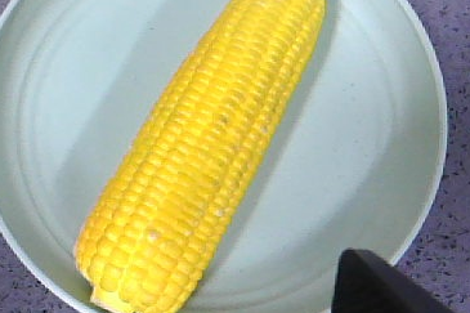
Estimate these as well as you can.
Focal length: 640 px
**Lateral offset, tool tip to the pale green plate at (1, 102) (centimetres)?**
Estimate: 6.5cm to the left.

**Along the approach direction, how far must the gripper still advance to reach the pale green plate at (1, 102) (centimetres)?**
About 16.1cm, forward only.

